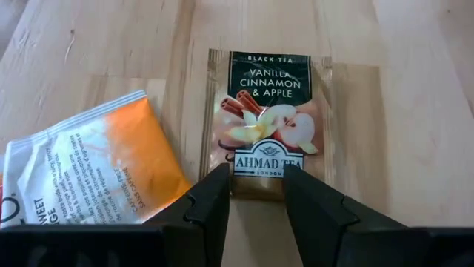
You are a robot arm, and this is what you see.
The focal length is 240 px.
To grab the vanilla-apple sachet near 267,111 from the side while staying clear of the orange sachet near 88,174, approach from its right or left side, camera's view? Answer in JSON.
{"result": "right"}
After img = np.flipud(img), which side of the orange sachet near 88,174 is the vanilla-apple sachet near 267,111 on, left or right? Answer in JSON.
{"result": "right"}
